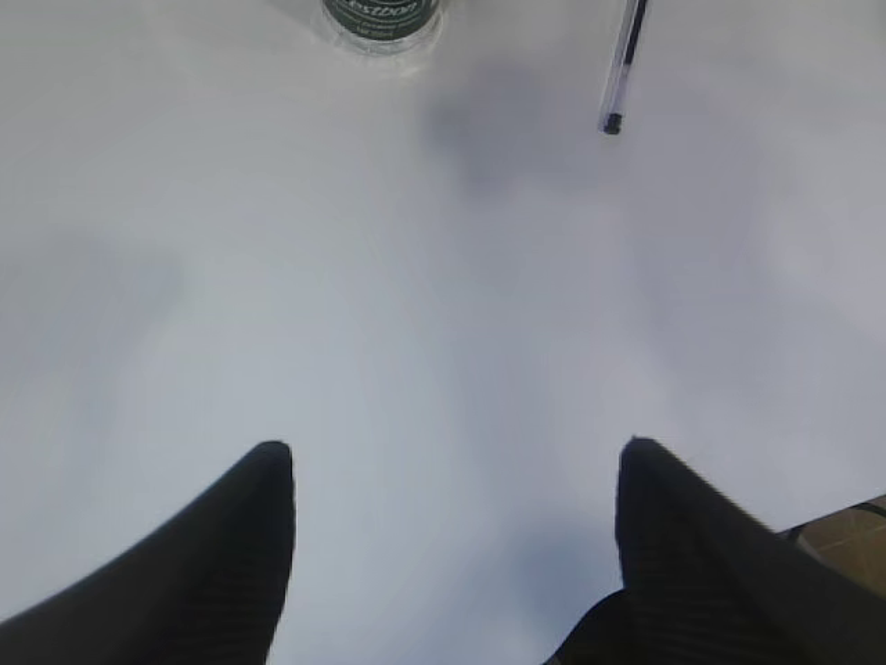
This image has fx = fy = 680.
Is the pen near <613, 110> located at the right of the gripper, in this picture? yes
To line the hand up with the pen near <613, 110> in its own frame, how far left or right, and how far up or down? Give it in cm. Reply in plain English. In the end effector's frame, pointing the fingers straight at the pen near <613, 110> calls for a shift of 8.6 cm right and 4.1 cm up.
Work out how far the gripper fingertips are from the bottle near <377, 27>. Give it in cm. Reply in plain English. Straight-line range from the fingertips to the bottle near <377, 27>: 25.0 cm.
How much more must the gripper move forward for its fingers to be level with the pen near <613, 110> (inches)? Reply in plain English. The remaining forward travel before the fingers are even with the pen near <613, 110> is 10.9 in.
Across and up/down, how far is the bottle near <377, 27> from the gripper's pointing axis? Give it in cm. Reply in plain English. To line the gripper up with the bottle near <377, 27> in its own frame, it should move 3.4 cm left and 8.1 cm up.
